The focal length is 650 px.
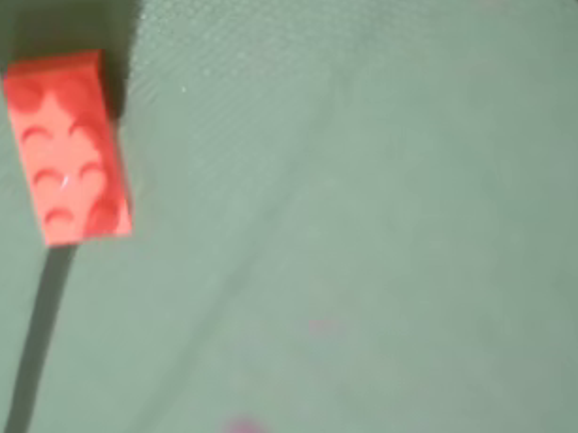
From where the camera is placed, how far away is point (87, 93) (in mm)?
108

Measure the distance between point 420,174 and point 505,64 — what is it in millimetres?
26

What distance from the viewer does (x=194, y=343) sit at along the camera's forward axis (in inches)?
5.84

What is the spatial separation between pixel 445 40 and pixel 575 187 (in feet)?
0.145

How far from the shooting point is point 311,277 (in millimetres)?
148

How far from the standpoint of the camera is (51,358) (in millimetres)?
142

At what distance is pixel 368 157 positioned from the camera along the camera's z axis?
0.141m

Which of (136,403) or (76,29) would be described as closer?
(76,29)

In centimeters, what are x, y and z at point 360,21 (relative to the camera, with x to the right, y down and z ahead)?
(1.3, -3.7, 13.0)

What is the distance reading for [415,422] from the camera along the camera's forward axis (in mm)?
170

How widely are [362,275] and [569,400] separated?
0.065m

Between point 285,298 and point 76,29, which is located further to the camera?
point 285,298

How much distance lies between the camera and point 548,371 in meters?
0.173

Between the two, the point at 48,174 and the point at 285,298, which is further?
the point at 285,298

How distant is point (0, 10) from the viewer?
11.1cm

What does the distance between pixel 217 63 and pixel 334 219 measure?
0.138 feet

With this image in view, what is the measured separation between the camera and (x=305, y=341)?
154 mm

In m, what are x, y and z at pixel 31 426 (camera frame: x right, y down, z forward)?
(-0.060, 0.050, 0.147)

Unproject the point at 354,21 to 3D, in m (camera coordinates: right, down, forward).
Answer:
(0.012, -0.037, 0.129)

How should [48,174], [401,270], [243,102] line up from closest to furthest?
[48,174]
[243,102]
[401,270]

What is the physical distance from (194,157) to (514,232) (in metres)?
0.071

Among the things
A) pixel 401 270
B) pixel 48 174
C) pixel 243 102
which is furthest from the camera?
pixel 401 270

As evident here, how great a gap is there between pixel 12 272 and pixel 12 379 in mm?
28
